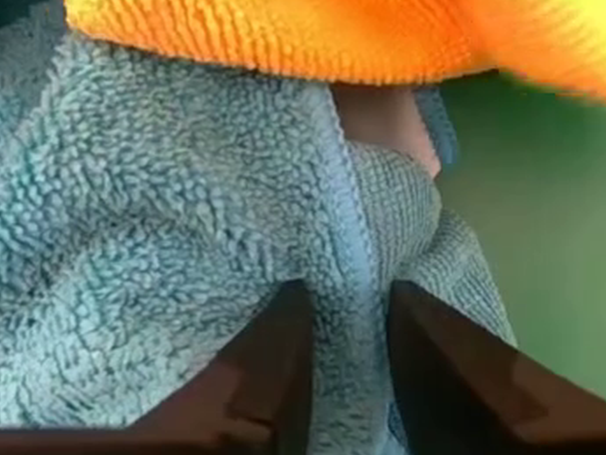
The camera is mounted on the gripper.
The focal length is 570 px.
Operator: What distance is the point at (x=139, y=332) from the camera at in metres? Just the number.
Robot: 0.100
Operator: When you look at this picture and think about how far things are from the camera, which would you say is nearer, the point at (x=489, y=188) or the point at (x=11, y=2)?
Robot: point at (x=11, y=2)
Operator: If you measured straight from the point at (x=287, y=132) to the point at (x=359, y=236) with a ruler, what would you get in metres? Just the number.
Robot: 0.023
Operator: Tell me how far into the scene the point at (x=122, y=355) sits, measured from the camera. (Unit: metres) Just the number.
Robot: 0.100
